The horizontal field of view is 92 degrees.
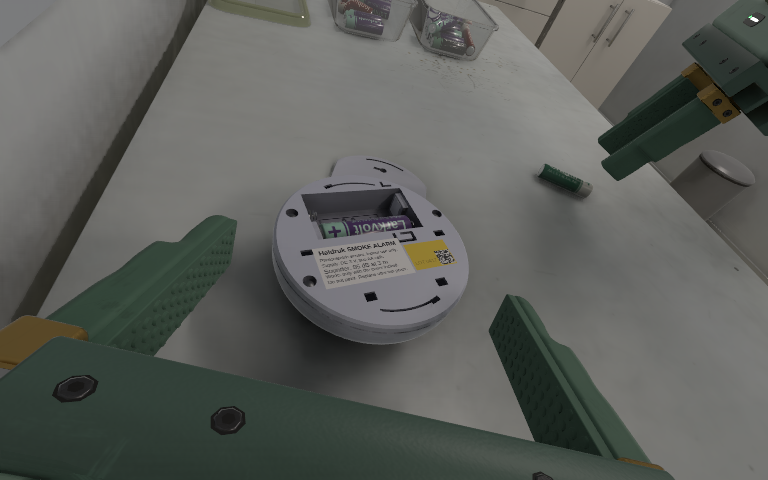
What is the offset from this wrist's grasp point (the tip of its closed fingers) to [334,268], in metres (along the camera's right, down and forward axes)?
(-0.016, -0.003, 0.010)

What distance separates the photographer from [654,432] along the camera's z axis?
0.663 feet

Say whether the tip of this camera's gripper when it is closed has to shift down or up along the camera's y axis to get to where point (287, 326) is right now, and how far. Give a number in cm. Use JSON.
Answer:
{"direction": "down", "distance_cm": 2.7}

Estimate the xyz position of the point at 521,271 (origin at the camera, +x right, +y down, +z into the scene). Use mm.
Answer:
(96, 22, 260)

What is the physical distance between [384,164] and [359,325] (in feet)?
0.57

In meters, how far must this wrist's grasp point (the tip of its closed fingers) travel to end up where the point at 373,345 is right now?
0.06

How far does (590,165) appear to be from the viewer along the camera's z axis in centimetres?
40.9

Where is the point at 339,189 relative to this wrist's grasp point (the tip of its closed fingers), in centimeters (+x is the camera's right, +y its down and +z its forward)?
(-1.9, -4.3, 4.7)

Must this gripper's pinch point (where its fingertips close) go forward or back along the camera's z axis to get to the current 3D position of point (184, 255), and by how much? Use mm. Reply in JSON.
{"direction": "back", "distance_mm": 43}

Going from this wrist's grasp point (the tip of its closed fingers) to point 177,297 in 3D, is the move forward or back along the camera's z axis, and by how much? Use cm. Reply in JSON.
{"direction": "back", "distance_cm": 4.8}

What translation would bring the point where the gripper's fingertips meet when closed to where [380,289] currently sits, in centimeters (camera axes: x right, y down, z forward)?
(0.4, 0.6, 1.0)

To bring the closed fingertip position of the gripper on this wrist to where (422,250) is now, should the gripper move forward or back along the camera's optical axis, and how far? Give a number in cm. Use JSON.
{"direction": "forward", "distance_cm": 3.3}

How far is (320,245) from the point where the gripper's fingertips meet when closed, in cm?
3.2

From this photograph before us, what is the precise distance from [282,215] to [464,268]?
3.62 inches

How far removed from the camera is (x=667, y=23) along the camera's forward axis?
2250mm

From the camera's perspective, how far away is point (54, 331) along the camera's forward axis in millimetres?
69

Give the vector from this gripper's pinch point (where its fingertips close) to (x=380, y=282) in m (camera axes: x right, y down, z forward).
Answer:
(0.004, 0.003, 0.012)

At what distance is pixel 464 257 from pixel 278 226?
0.09m

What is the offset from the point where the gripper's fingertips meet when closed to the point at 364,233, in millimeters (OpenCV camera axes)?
(-5, -19, 34)

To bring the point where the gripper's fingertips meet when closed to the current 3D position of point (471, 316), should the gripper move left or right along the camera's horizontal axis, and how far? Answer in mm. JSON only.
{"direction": "right", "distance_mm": 57}
